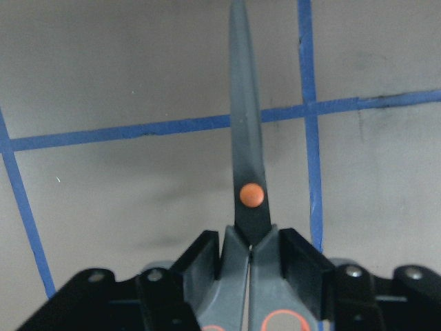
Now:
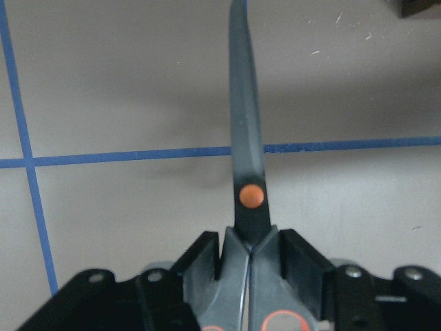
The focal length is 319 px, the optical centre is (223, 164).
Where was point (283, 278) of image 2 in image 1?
moved
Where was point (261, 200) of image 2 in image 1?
moved
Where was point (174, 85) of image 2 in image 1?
out of view
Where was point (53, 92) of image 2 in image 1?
out of view
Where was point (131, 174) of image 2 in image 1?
out of view
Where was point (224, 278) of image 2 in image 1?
moved
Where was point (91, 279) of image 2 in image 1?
on the gripper
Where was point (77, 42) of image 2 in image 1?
out of view
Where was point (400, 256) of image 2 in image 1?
out of view
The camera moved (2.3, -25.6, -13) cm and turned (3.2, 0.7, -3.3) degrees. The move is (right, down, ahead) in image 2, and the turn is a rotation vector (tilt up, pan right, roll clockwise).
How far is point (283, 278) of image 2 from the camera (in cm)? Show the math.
In image 1: it moved, so can't triangulate
Estimated depth ≈ 13.9 cm
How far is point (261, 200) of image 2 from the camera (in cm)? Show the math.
In image 1: it moved, so can't triangulate
Estimated depth ≈ 14.0 cm
